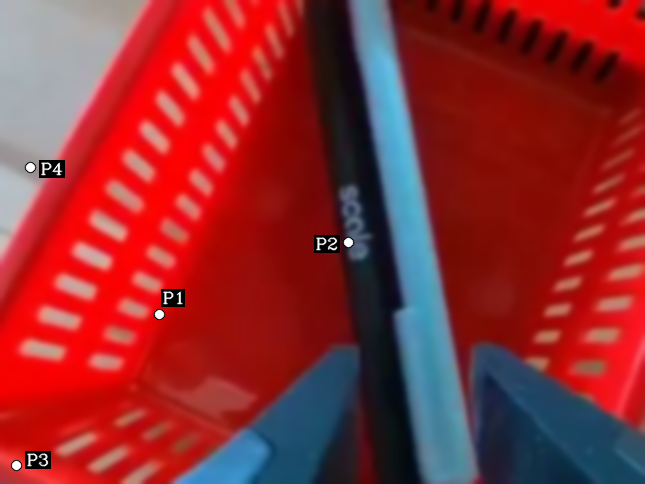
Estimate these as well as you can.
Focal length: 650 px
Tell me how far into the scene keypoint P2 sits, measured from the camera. Keypoint P2 lies at roughly 6.0 inches from the camera.
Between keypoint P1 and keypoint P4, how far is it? A string stretched from keypoint P4 to keypoint P1 would measure 2.3 inches.
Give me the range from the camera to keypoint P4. From the lens, keypoint P4 is about 7.3 inches away.
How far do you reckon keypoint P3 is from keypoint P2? The straight-line distance between keypoint P3 and keypoint P2 is 3.2 inches.
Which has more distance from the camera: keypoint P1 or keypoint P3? Checking keypoint P3 against keypoint P1, the farther from the camera turns out to be keypoint P1.
